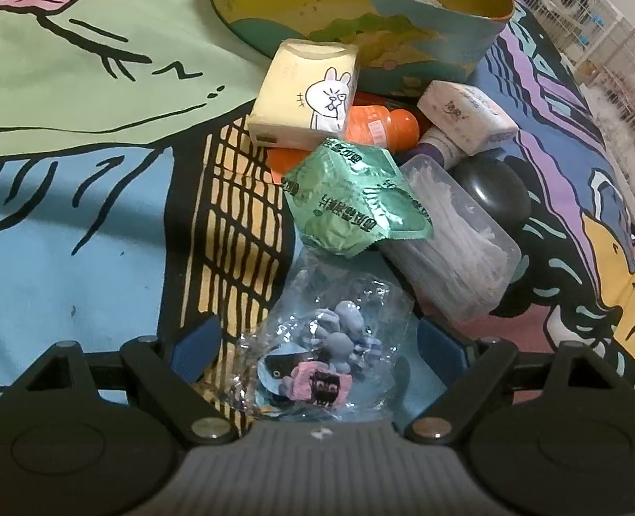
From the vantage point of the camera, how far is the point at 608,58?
1.148 metres

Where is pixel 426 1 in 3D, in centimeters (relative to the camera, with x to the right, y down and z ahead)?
(11.0, -25.6, 30.4)

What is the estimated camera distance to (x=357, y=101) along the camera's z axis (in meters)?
0.240

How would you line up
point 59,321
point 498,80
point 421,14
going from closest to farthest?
point 59,321 → point 421,14 → point 498,80

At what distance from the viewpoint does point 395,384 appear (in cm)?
16.9

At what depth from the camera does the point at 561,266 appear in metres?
0.237

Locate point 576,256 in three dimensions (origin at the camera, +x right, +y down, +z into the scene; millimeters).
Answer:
(202, 3, 246)

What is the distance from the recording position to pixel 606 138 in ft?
3.903

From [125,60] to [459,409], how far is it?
26.0 centimetres

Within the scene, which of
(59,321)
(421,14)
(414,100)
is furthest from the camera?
(414,100)

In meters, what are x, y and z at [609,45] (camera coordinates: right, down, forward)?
(1.342, -0.935, 1.121)

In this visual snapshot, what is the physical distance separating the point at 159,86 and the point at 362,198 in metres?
0.151

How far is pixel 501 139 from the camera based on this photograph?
245mm

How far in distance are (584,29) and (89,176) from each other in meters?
2.084

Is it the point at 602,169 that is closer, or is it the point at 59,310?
the point at 59,310

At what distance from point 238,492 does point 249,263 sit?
0.133 m

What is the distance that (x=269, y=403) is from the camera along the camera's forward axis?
14.7 cm

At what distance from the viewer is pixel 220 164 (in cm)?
20.0

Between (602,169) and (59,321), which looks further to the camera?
(602,169)

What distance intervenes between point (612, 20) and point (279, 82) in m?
1.871

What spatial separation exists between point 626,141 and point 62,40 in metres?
1.770

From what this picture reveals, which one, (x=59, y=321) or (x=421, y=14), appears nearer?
(x=59, y=321)

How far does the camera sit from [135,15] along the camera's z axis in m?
0.211
